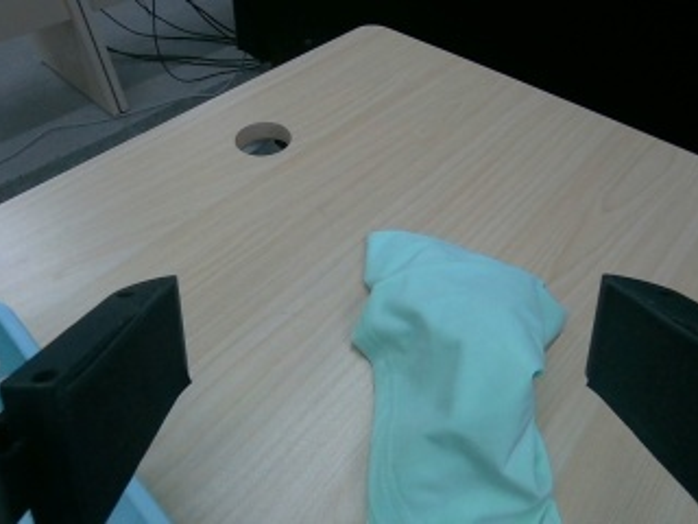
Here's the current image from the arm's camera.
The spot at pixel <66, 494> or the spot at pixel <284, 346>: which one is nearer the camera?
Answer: The nearer one is the spot at pixel <66, 494>.
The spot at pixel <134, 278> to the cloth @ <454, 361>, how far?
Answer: Close to 22.0 centimetres.
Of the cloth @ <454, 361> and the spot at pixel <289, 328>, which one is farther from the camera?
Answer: The more distant is the spot at pixel <289, 328>.
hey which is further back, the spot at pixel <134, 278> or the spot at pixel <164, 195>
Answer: The spot at pixel <164, 195> is more distant.
